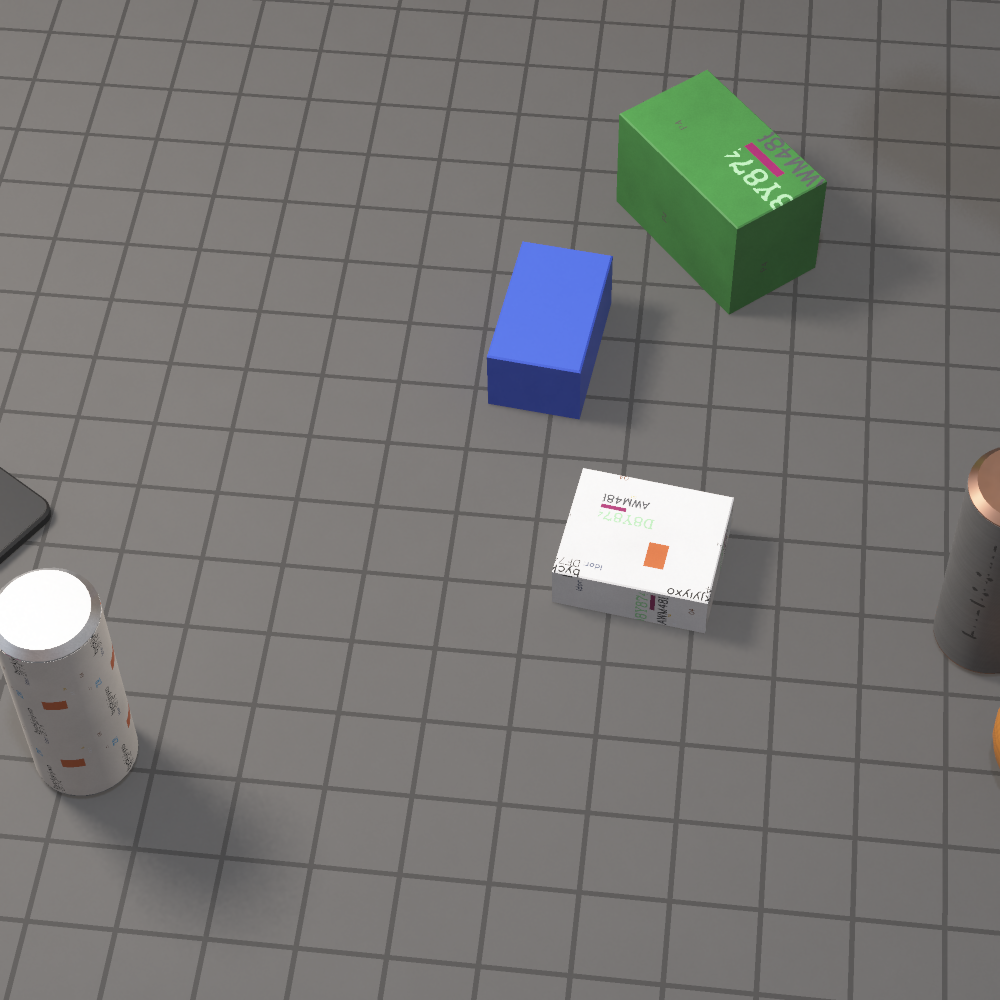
- What is the distance between the camera and the block located at (549, 330)? [m] Just the number.
= 1.32
- what is distance between the block located at (549, 330) and the can located at (66, 681)
[m] Just the number.
= 0.36
- Using depth, how far is the box located at (642, 550) from the surface at (483, 734)? [m] Just the number.
= 0.13
- The surface at (626, 493) and the surface at (1, 617): distance? [m] Just the number.
= 0.35
- I'd like the distance from the camera to the can located at (66, 681). [m] Just the number.
= 1.10
- Who is nearer to the camera, the surface at (311, 123) or the box located at (642, 550)?
= box located at (642, 550)
